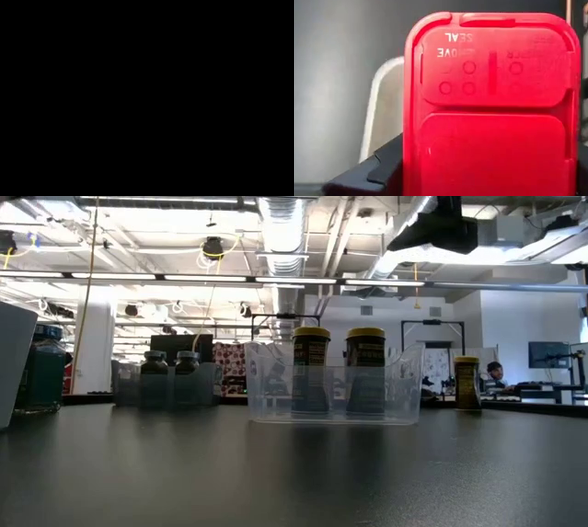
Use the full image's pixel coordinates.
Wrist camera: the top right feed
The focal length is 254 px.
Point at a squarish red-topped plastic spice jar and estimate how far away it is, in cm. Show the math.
Position in the image: (490, 123)
Edges: (404, 119), (578, 121)
Size in pixels = sqrt((578 - 404)**2 + (121 - 119)**2) = 174 px
True size ~ 4.6 cm
Distance = focal length * true size / size in pixels = 254 * 4.6 / 174 = 6.7 cm
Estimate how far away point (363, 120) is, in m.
0.249
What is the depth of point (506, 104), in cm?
6.4
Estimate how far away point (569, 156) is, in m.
0.065
